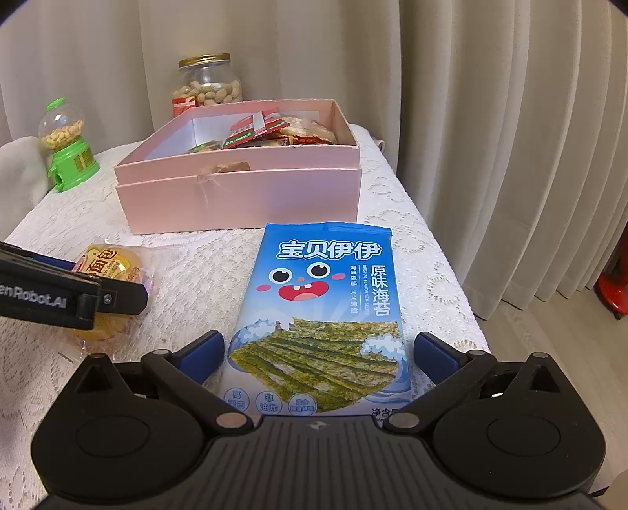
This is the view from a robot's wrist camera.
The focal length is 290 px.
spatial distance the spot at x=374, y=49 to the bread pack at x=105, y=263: 18.5 inches
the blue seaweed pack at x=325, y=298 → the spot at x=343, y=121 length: 7.9 inches
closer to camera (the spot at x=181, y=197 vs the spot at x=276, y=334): the spot at x=276, y=334
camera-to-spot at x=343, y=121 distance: 10.4 inches
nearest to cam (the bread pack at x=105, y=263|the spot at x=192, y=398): the spot at x=192, y=398
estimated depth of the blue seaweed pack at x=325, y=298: 5.6 inches
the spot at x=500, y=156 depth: 18.4 inches
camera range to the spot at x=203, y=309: 6.7 inches
